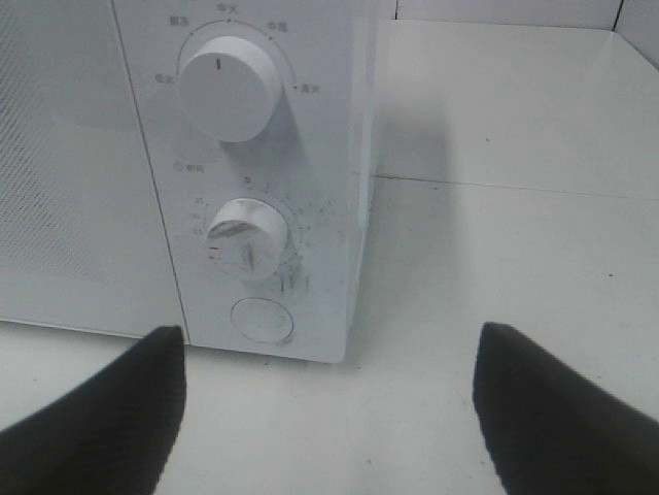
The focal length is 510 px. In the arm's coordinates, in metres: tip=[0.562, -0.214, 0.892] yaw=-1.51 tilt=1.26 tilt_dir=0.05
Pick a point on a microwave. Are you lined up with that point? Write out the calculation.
Microwave: pixel (186, 139)
Spot straight below the gripper: below the picture
Offset right in the picture ≈ -0.060 m
Offset up in the picture ≈ 0.128 m
Picture right, in the arm's axes = (cos(yaw), sin(yaw)) = (cos(-1.51), sin(-1.51)) = (0.061, -0.998)
Picture up, in the arm's axes = (-sin(yaw), cos(yaw)) = (0.998, 0.061)
Move = offset right × picture right + offset up × picture up = -0.060 × (0.061, -0.998) + 0.128 × (0.998, 0.061) = (0.124, 0.068) m
Goal = tip + move = (0.562, -0.214) + (0.124, 0.068) = (0.686, -0.146) m
Length of the move = √(0.124² + 0.068²) = 0.141 m
Lined up (within 0.02 m)? 0.141 ≥ 0.02, so no
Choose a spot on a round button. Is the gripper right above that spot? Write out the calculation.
Round button: pixel (262, 320)
Spot straight below the gripper: below the picture
Offset right in the picture ≈ -0.029 m
Offset up in the picture ≈ 0.117 m
Picture right, in the arm's axes = (cos(yaw), sin(yaw)) = (cos(-1.51), sin(-1.51)) = (0.061, -0.998)
Picture up, in the arm's axes = (-sin(yaw), cos(yaw)) = (0.998, 0.061)
Move = offset right × picture right + offset up × picture up = -0.029 × (0.061, -0.998) + 0.117 × (0.998, 0.061) = (0.115, 0.036) m
Goal = tip + move = (0.562, -0.214) + (0.115, 0.036) = (0.677, -0.178) m
Length of the move = √(0.115² + 0.036²) = 0.121 m
Lined up (within 0.02 m)? 0.121 ≥ 0.02, so no
